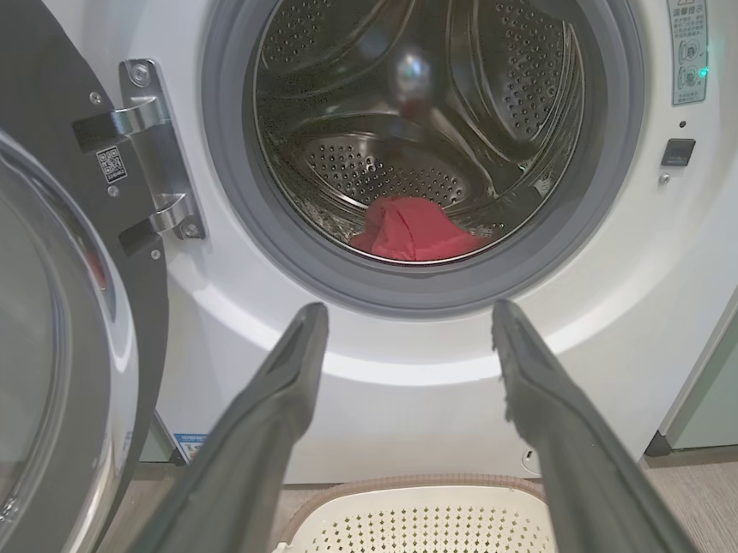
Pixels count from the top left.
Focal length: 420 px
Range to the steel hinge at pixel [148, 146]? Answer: about 31.2 cm
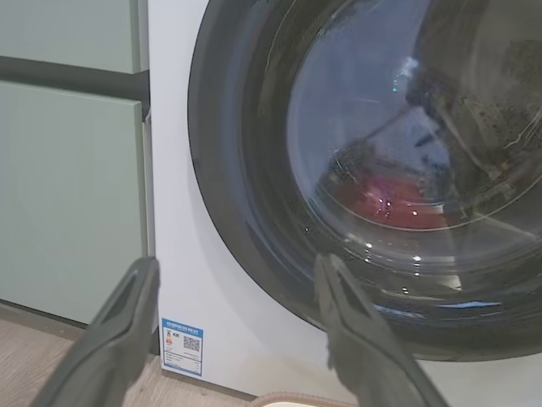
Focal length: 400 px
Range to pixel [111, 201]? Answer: about 50.5 cm
